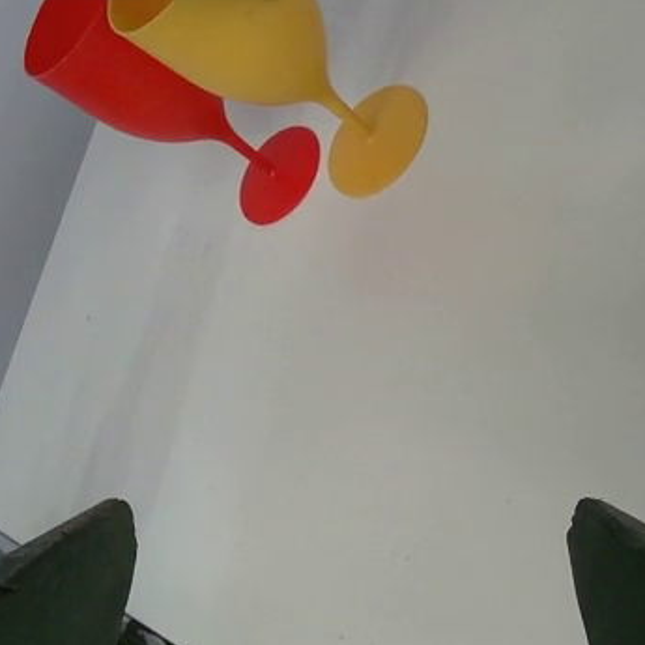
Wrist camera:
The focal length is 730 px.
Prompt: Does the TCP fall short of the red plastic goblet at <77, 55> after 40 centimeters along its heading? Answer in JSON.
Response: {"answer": false}

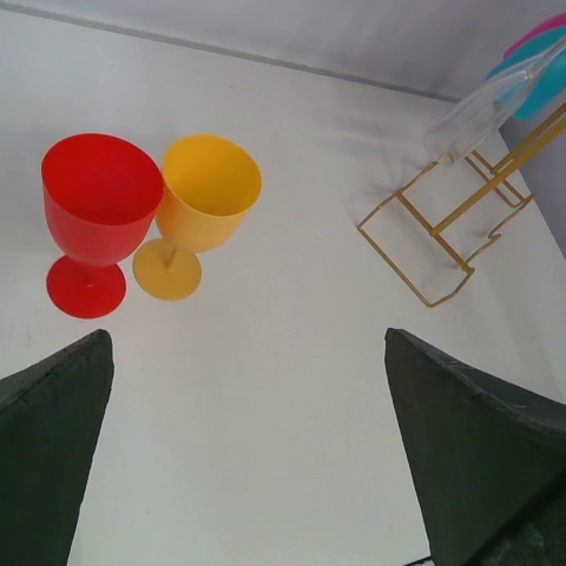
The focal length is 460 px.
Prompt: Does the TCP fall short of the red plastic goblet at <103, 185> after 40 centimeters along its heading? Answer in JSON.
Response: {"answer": false}

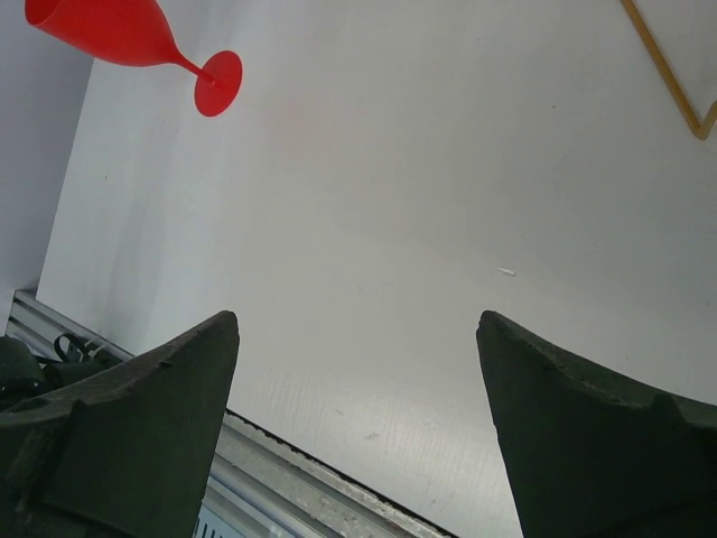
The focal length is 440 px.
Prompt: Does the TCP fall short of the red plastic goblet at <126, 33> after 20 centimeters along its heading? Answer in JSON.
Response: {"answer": true}

